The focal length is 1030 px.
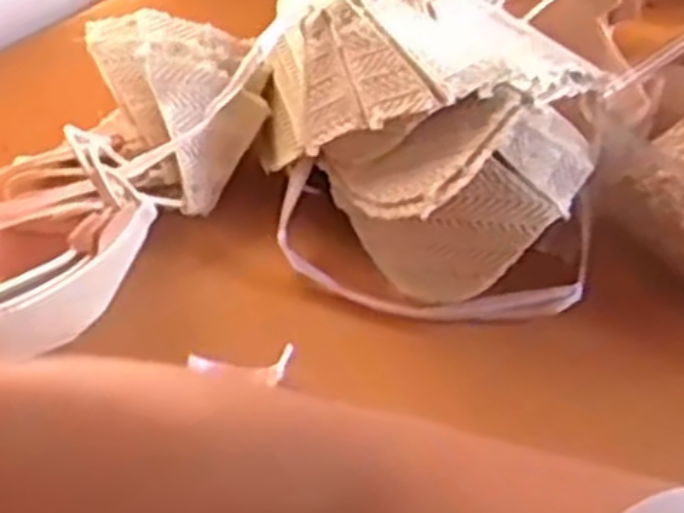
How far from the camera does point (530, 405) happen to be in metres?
0.538

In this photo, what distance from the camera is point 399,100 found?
52.1 cm

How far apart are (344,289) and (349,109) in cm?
9.8

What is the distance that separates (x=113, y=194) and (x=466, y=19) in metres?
0.210

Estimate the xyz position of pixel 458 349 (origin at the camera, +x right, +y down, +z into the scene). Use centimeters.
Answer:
(5.8, 4.8, 54.2)

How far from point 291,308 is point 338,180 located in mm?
75

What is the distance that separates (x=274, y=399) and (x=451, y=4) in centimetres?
33.4

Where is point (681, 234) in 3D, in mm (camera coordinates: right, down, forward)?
(172, -12, 554)

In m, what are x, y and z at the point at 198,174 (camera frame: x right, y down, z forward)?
(-0.081, -0.046, 0.569)

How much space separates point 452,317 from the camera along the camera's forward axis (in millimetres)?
547

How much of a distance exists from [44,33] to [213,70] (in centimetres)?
24.4

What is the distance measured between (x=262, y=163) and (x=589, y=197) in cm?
18.4

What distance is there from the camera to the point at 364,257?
58.1 cm

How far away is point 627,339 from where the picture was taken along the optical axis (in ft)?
1.767

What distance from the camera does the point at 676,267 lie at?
56.6 cm

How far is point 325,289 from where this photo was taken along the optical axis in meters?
0.564

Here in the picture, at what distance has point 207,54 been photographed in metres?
0.573

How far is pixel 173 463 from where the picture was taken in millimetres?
300
